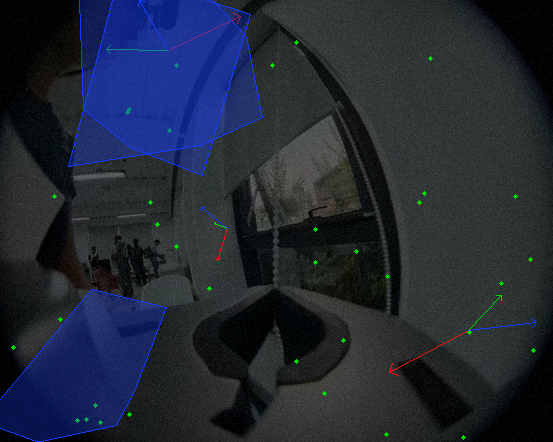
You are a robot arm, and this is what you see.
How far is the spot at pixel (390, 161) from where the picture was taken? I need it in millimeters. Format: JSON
{"estimate_mm": 234}
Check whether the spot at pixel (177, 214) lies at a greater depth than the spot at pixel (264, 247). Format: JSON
{"estimate": true}
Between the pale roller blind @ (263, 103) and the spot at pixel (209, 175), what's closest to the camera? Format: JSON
{"estimate": "pale roller blind @ (263, 103)"}
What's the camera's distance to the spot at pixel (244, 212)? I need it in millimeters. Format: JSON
{"estimate_mm": 816}
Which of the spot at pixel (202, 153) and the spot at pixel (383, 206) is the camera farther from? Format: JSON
{"estimate": "spot at pixel (202, 153)"}
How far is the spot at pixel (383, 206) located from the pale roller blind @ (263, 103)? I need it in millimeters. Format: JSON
{"estimate_mm": 708}
